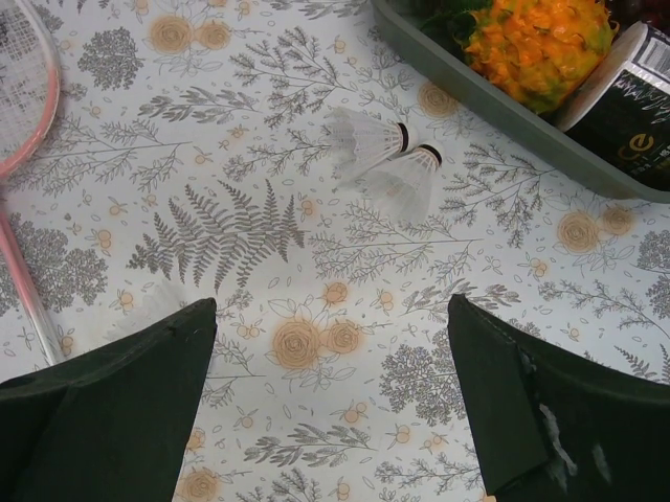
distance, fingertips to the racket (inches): 16
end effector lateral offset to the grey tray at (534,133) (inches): right 7
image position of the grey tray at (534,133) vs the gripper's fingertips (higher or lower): higher
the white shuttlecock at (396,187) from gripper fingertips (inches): 10
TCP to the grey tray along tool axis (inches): 9
